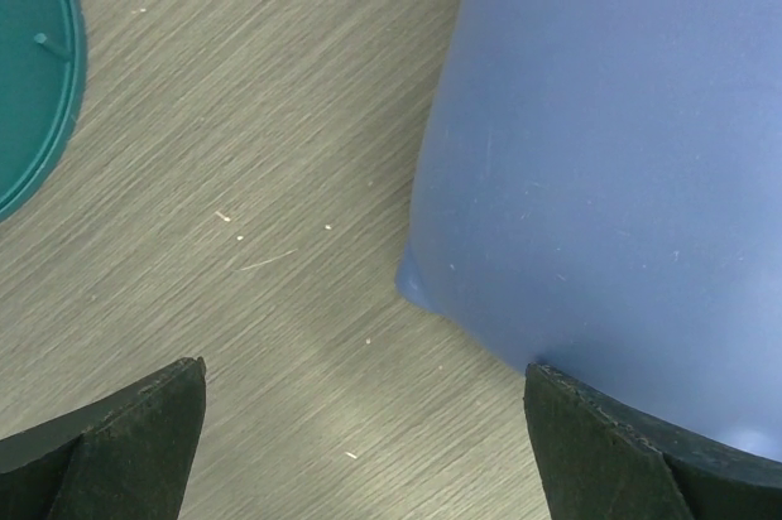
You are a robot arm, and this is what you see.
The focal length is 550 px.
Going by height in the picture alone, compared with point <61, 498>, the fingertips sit higher.
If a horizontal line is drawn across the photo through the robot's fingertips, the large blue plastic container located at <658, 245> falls above it.
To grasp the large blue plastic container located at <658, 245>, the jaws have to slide right.
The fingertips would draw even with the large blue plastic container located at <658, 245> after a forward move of 0.009 metres.
